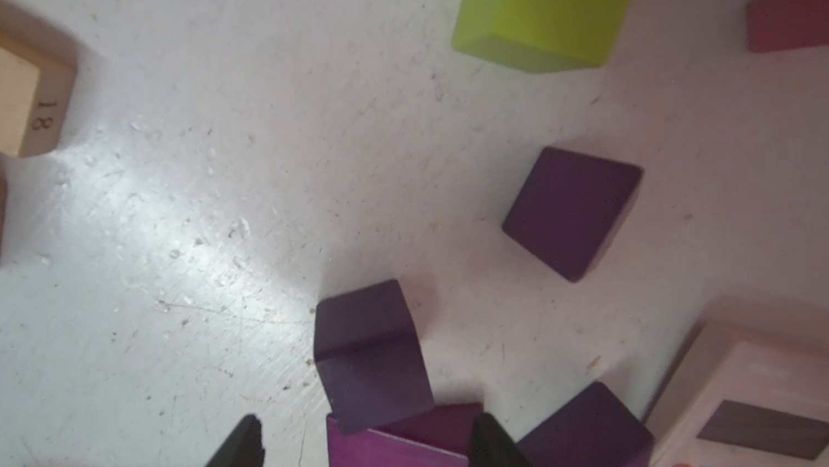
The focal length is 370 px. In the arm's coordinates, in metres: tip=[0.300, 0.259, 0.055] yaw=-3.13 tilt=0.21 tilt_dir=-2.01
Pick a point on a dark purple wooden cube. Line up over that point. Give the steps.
Dark purple wooden cube: at (367, 354)
Going straight down, the gripper lands at: (361, 393)
Offset right in the picture ≈ 0.002 m
Offset up in the picture ≈ 0.013 m
Picture right, in the arm's axes = (cos(yaw), sin(yaw)) = (cos(-3.13), sin(-3.13)) = (-1.000, -0.012)
Picture up, in the arm's axes = (-sin(yaw), cos(yaw)) = (0.012, -1.000)
Move = offset right × picture right + offset up × picture up = 0.002 × (-1.000, -0.012) + 0.013 × (0.012, -1.000) = (-0.002, -0.013) m
Target = tip + move = (0.300, 0.259) + (-0.002, -0.013) = (0.298, 0.246) m
Length of the move = √((-0.002)² + (-0.013)²) = 0.013 m
Already lined up (within 0.02 m)? 0.013 < 0.02, so yes
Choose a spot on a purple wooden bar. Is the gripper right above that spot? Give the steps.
Purple wooden bar: at (397, 462)
Going straight down, the gripper lands at: (361, 393)
Offset right in the picture ≈ 0.015 m
Offset up in the picture ≈ -0.044 m
Picture right, in the arm's axes = (cos(yaw), sin(yaw)) = (cos(-3.13), sin(-3.13)) = (-1.000, -0.012)
Picture up, in the arm's axes = (-sin(yaw), cos(yaw)) = (0.012, -1.000)
Move = offset right × picture right + offset up × picture up = 0.015 × (-1.000, -0.012) + (-0.044) × (0.012, -1.000) = (-0.016, 0.044) m
Target = tip + move = (0.300, 0.259) + (-0.016, 0.044) = (0.284, 0.303) m
Length of the move = √((-0.016)² + 0.044²) = 0.047 m
Lined up (within 0.02 m)? 0.047 ≥ 0.02, so no
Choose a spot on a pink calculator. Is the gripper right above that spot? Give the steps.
Pink calculator: at (768, 429)
Going straight down, the gripper lands at: (361, 393)
Offset right in the picture ≈ 0.166 m
Offset up in the picture ≈ -0.038 m
Picture right, in the arm's axes = (cos(yaw), sin(yaw)) = (cos(-3.13), sin(-3.13)) = (-1.000, -0.012)
Picture up, in the arm's axes = (-sin(yaw), cos(yaw)) = (0.012, -1.000)
Move = offset right × picture right + offset up × picture up = 0.166 × (-1.000, -0.012) + (-0.038) × (0.012, -1.000) = (-0.166, 0.036) m
Target = tip + move = (0.300, 0.259) + (-0.166, 0.036) = (0.134, 0.295) m
Length of the move = √((-0.166)² + 0.036²) = 0.170 m
Lined up (within 0.02 m)? 0.170 ≥ 0.02, so no
